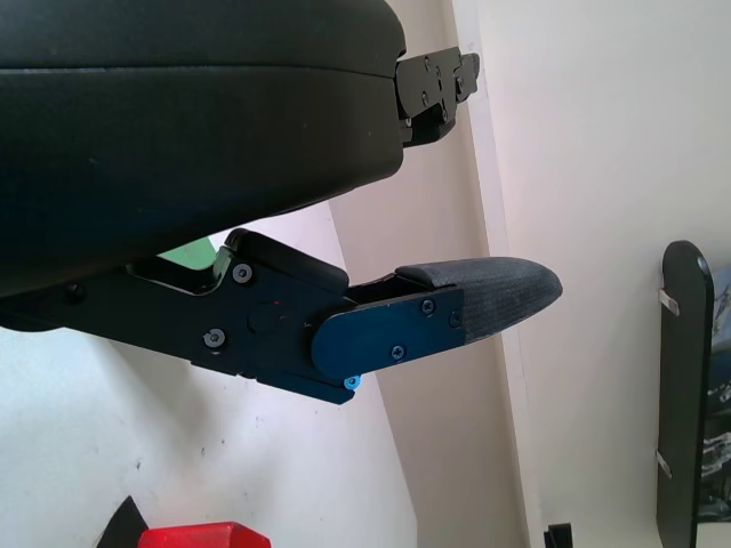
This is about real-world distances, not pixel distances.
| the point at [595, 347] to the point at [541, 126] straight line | 14.4 inches |
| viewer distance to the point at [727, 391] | 28.1 inches |
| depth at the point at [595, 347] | 28.3 inches |
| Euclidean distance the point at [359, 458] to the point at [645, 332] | 19.7 inches |
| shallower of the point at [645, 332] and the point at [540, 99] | the point at [540, 99] |
